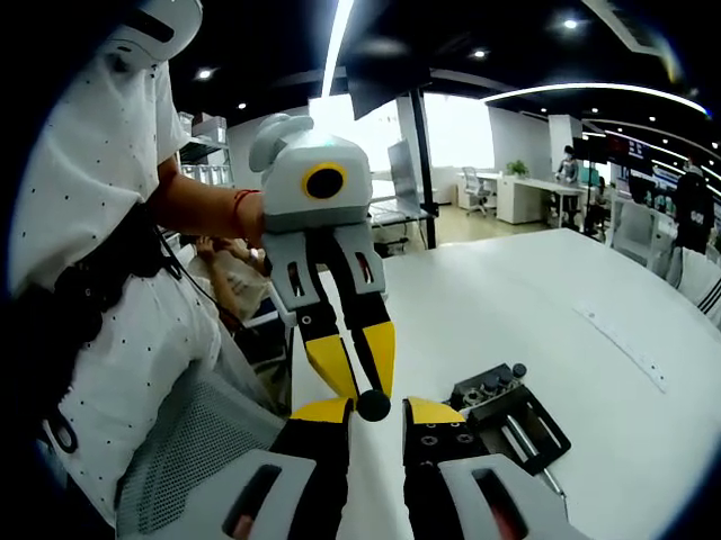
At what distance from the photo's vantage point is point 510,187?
3.03 m

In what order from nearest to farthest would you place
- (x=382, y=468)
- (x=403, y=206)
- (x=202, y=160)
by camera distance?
(x=382, y=468), (x=403, y=206), (x=202, y=160)

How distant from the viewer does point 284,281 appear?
0.476ft

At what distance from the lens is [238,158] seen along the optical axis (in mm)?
3530

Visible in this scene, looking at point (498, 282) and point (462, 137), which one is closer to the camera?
point (498, 282)

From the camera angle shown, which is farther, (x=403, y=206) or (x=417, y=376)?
(x=403, y=206)

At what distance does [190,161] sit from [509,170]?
190.08 inches

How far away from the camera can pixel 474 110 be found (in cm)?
366.2

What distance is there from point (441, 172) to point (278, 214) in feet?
16.08

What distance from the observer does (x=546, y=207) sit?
10.386 feet

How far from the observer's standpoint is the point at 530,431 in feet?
0.60

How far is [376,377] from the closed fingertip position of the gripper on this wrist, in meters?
0.01

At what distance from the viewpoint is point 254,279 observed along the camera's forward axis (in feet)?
2.96

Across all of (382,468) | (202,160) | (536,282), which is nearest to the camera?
(382,468)

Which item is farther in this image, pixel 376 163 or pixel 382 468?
pixel 376 163

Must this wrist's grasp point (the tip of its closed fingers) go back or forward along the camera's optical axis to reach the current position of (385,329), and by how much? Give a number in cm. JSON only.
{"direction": "forward", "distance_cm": 1.9}

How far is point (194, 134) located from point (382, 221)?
2.70 metres

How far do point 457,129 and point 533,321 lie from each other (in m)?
4.96

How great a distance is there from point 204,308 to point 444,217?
411.4 cm

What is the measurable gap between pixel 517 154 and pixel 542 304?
18.124ft

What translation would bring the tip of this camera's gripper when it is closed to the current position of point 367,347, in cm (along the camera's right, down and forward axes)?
(-0.6, -2.5, 1.3)

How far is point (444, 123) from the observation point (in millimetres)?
3796

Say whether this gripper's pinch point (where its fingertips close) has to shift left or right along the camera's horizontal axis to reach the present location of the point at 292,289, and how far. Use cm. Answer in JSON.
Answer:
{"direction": "left", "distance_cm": 5.3}

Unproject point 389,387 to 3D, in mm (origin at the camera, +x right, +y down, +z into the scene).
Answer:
(11, 59, 129)

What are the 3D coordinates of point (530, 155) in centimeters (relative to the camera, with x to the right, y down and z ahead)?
(368.6, -300.8, 402.1)

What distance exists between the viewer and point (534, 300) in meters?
0.43

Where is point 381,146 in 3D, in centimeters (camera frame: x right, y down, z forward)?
(19.2, -252.9, 382.9)
